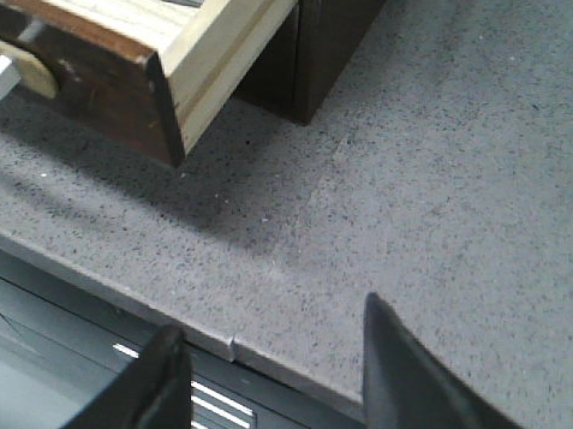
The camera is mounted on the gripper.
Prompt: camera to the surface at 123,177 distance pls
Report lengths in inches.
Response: Approximately 16.4 inches.

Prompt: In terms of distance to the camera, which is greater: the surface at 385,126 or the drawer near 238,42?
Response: The surface at 385,126.

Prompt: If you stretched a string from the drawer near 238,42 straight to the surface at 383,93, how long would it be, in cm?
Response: Approximately 19.8 centimetres.

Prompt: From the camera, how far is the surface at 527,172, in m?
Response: Approximately 0.431 metres.

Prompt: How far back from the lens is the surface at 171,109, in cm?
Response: Approximately 25.8 centimetres.

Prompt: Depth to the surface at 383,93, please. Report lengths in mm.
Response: Approximately 463 millimetres.

